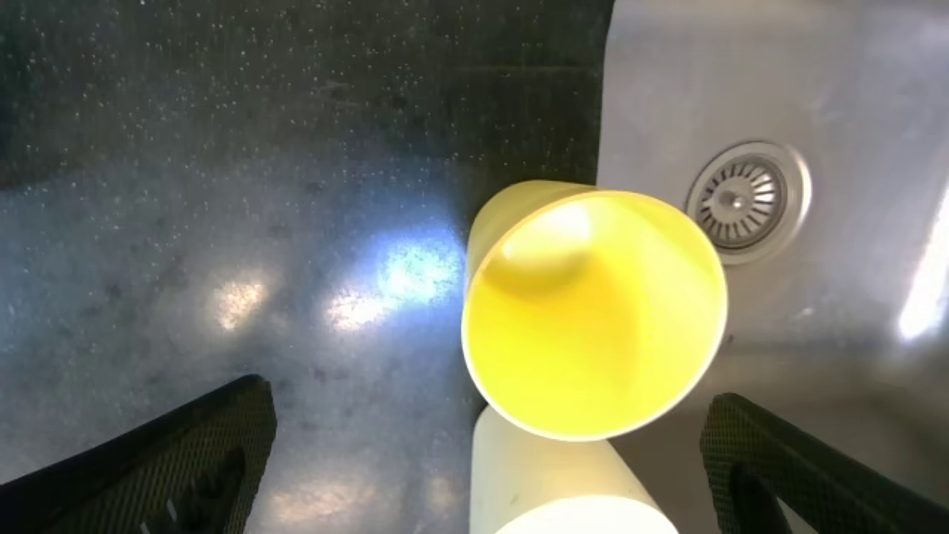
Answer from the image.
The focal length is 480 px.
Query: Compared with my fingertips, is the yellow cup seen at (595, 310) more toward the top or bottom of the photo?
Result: top
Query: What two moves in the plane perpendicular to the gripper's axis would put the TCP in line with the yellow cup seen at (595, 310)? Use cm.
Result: 4.6 cm right and 2.7 cm down
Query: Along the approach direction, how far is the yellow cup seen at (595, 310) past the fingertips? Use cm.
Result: approximately 9.8 cm
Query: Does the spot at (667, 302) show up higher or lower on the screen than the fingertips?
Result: higher
